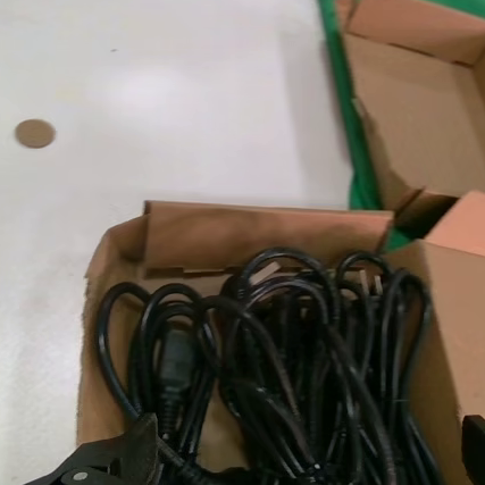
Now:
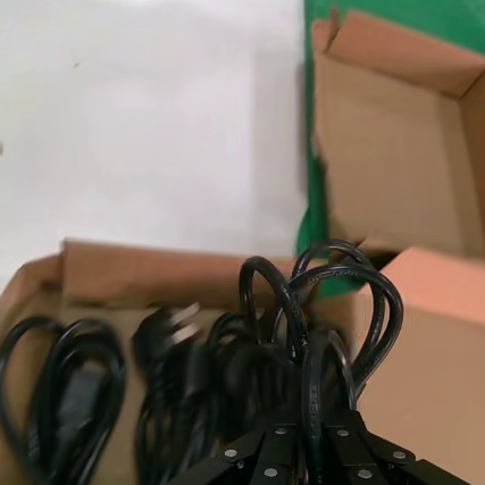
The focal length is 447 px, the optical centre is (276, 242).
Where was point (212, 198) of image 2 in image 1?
[264, 168]
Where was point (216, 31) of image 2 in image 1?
[239, 14]
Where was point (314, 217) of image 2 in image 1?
[362, 181]
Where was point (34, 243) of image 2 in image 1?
[101, 220]
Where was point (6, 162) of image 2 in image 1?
[61, 144]
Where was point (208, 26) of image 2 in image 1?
[231, 11]
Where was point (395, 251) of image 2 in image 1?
[456, 195]
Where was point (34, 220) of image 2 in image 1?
[97, 198]
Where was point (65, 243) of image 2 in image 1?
[147, 205]
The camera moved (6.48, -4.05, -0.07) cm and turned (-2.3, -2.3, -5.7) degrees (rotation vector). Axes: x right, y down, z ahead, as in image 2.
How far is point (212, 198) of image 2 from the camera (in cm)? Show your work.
Match in image 1: (264, 168)
Lens distortion: small
With the camera's turn undone = (264, 168) rotated by (2.3, 2.3, 5.7) degrees = (290, 150)
Parallax in x = 290 - 212 = 78 px
Pixels from centre = 290 - 276 = 14 px
Depth = (focal length * move right - pixels from centre * move ahead) / parallax = (447 * 6.48 - 14 * (-0.07)) / 78 = (2896.56 - (-0.98)) / 78 = 2897.54 / 78 = 37.1 cm
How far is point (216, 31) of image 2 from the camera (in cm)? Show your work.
Match in image 1: (239, 14)
Lens distortion: small
With the camera's turn undone = (239, 14) rotated by (2.3, 2.3, 5.7) degrees = (281, -10)
Parallax in x = 281 - 216 = 65 px
Pixels from centre = 281 - 276 = 5 px
Depth = (focal length * move right - pixels from centre * move ahead) / parallax = (447 * 6.48 - 5 * (-0.07)) / 65 = (2896.56 - (-0.35)) / 65 = 2896.91 / 65 = 44.6 cm
